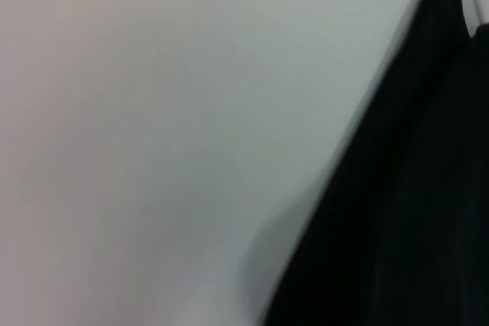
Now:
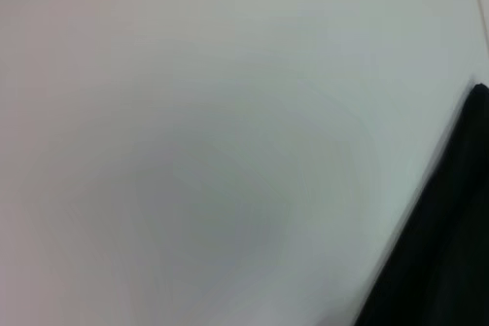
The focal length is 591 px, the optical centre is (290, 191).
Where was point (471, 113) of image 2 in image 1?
out of view
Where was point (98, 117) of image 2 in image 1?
out of view
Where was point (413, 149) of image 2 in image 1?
[373, 27]
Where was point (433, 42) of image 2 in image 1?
out of view
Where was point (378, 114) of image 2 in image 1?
out of view
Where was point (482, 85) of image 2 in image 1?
out of view
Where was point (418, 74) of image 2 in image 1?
out of view
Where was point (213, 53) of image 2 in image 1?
out of view
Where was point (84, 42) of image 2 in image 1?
out of view
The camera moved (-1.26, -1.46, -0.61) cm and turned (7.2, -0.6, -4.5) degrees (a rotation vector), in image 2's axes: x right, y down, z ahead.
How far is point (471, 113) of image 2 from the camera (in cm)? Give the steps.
Same point in image 1: out of view, so can't triangulate
Depth by eye ~ 28.7 cm
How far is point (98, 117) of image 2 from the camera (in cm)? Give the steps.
Same point in image 1: out of view, so can't triangulate
Depth by eye ~ 12.5 cm
